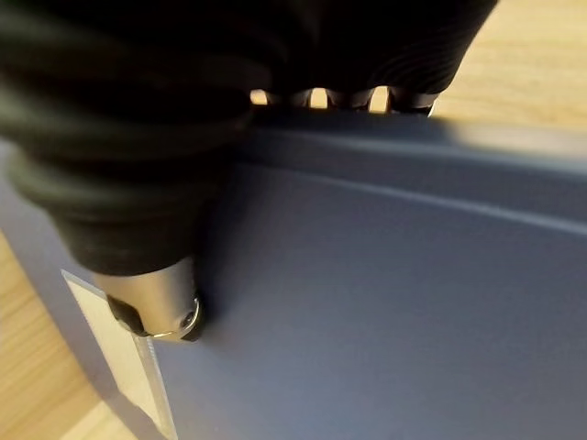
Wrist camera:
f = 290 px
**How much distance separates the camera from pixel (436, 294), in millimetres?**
about 62 millimetres

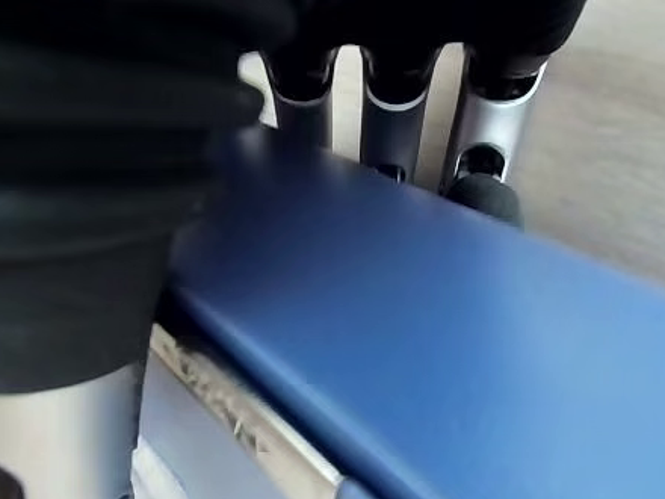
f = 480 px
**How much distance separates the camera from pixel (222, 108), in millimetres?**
about 62 millimetres

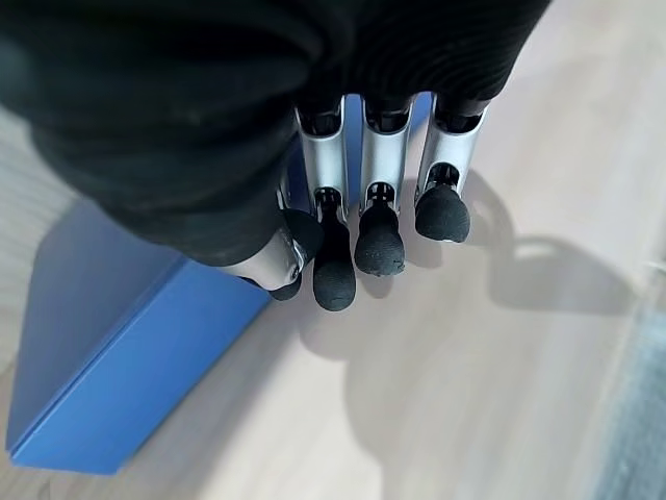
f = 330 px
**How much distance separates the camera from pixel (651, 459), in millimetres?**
about 104 millimetres

